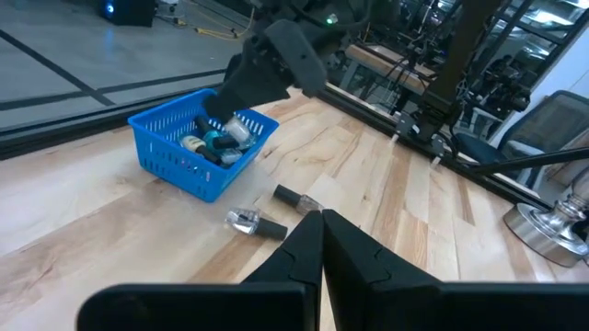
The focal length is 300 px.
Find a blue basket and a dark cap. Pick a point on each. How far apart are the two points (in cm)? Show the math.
Blue basket: pixel (162, 124), depth ~ 33.4 cm
Dark cap: pixel (285, 194), depth ~ 36.3 cm
Difference across the image ~ 16.0 cm
Depth difference = 36.3 - 33.4 = 2.9 cm
Straight-line distance = sqrt(difference across the image**2 + depth difference**2) = sqrt(16.0**2 + 2.9**2) = 16.3 cm
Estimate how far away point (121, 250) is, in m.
0.24
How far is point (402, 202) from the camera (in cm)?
48.4
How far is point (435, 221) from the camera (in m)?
0.47
